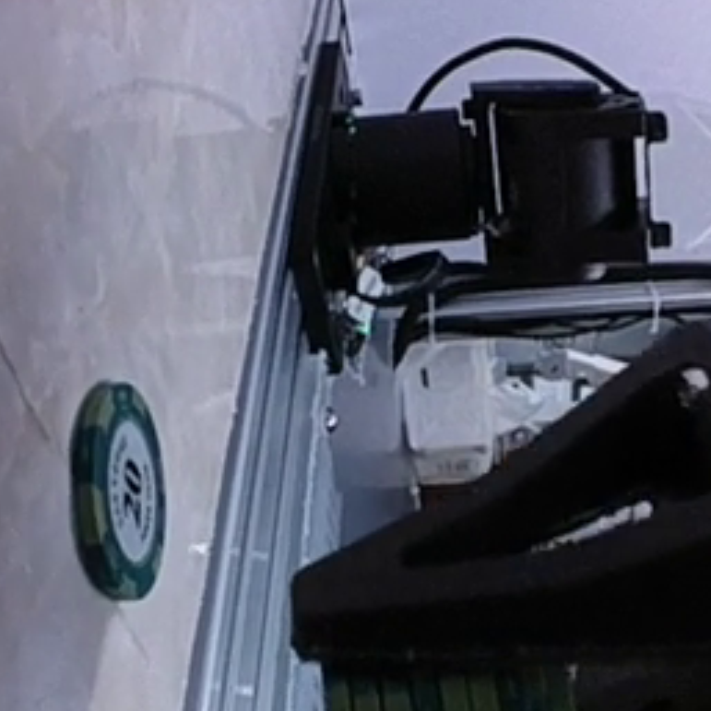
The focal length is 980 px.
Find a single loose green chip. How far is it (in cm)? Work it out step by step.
Location: (117, 488)
Opposite edges: (117, 383), (117, 601)
Apparent size = 601 - 383 = 218 px
Physical size ≈ 3.9 cm
Depth = focal length × physical size / apparent size = 980 × 3.9 / 218 = 17.5 cm
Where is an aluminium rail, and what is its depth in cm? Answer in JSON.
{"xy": [253, 574], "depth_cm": 27.6}
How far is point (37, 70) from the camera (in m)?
0.15
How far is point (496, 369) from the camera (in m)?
0.84
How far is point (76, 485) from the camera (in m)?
0.16
